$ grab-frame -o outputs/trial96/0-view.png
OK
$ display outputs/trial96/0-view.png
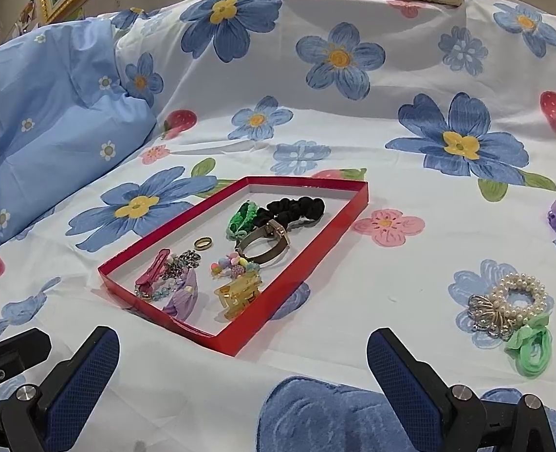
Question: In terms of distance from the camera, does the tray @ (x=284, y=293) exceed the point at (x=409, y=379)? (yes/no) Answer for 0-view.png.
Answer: Yes.

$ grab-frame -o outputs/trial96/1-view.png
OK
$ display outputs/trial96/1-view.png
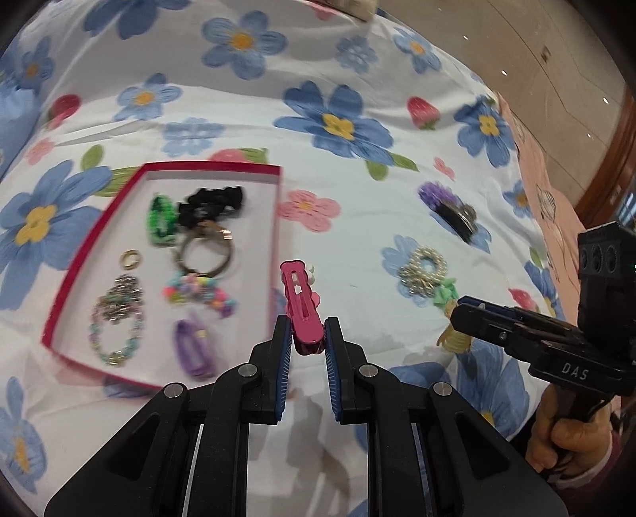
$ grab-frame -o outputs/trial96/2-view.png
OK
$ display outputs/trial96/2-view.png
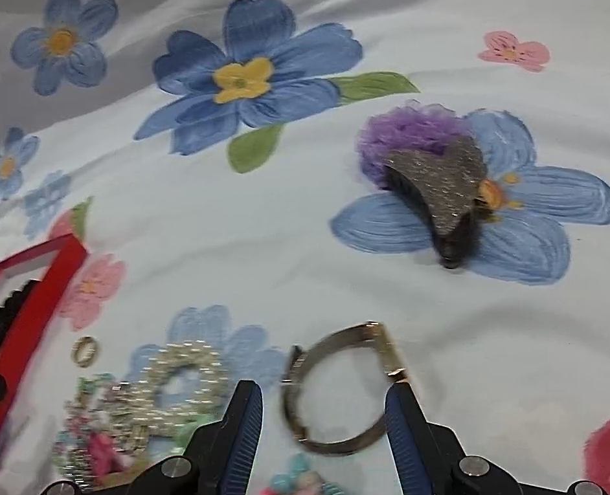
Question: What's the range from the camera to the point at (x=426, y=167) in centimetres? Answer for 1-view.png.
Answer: The camera is 52.1 centimetres from the point at (x=426, y=167).

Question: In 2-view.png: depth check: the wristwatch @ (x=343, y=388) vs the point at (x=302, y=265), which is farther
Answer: The point at (x=302, y=265) is the more distant one.

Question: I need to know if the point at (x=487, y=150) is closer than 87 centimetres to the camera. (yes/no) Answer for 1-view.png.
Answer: Yes.

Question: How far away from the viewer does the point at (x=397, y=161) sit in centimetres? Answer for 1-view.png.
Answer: Close to 48.8 centimetres.

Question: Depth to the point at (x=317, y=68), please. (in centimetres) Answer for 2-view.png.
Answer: Approximately 42.4 centimetres.

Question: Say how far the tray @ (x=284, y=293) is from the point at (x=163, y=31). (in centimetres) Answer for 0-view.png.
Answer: They're about 77.5 centimetres apart.

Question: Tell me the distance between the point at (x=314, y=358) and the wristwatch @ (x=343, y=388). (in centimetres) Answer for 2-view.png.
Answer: Just about 2.2 centimetres.

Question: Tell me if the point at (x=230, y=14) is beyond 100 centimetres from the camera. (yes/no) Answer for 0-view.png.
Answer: No.

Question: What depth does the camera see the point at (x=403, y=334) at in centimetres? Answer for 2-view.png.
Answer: 18.4 centimetres or so.

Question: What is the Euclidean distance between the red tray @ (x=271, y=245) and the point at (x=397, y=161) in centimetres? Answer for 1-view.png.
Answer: Roughly 39.1 centimetres.

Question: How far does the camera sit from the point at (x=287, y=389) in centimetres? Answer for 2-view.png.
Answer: It's roughly 17.9 centimetres from the lens.

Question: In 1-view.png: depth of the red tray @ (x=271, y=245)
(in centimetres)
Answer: About 25.9 centimetres from the camera.

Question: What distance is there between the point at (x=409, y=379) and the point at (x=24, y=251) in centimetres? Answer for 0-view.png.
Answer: Around 58.5 centimetres.

